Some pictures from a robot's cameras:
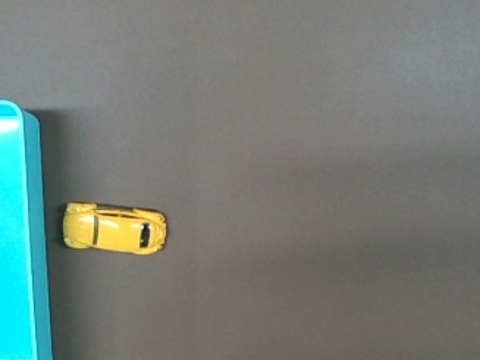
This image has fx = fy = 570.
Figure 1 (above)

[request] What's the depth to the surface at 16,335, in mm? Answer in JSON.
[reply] {"answer_mm": 592}
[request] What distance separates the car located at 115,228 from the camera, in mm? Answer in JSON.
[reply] {"answer_mm": 565}
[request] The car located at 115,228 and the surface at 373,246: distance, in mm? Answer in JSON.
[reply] {"answer_mm": 278}
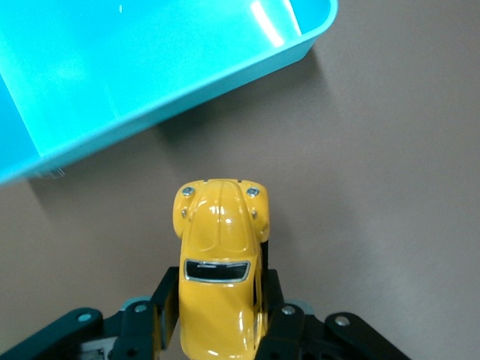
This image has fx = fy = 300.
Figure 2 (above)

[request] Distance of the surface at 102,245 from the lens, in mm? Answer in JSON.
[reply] {"answer_mm": 336}
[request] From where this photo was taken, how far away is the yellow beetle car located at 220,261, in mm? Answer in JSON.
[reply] {"answer_mm": 131}
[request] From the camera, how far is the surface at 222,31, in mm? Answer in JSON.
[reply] {"answer_mm": 274}
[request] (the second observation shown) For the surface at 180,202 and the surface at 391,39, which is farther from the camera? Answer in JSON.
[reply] {"answer": "surface at 391,39"}
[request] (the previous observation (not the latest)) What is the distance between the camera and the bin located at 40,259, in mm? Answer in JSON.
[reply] {"answer_mm": 548}
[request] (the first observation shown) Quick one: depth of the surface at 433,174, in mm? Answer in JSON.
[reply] {"answer_mm": 629}
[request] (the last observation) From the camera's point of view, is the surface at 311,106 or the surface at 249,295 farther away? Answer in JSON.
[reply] {"answer": "surface at 311,106"}
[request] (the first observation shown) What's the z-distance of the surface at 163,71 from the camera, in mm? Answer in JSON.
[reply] {"answer_mm": 584}
